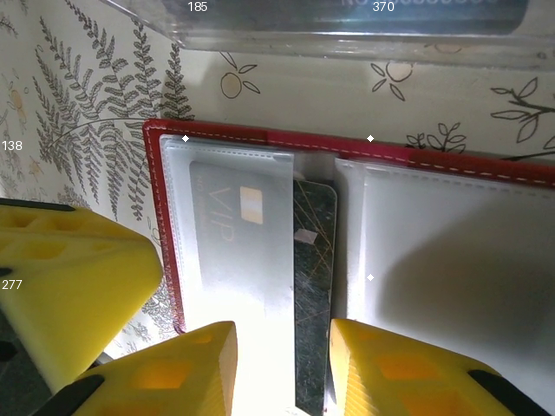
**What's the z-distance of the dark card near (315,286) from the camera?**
Looks like 0.105 m.

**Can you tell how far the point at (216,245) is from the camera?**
Around 0.124 m.

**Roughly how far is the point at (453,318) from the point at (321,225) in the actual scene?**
I get 0.041 m.

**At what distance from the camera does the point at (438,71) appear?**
Roughly 0.072 m.

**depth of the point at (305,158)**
Looks like 0.094 m.

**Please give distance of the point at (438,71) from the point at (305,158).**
Around 0.038 m, point to point.

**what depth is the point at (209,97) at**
Its depth is about 0.113 m.

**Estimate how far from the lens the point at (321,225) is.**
It's 0.096 m away.

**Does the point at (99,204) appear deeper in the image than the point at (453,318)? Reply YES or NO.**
YES

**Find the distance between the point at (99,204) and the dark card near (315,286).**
About 0.142 m, straight-line.

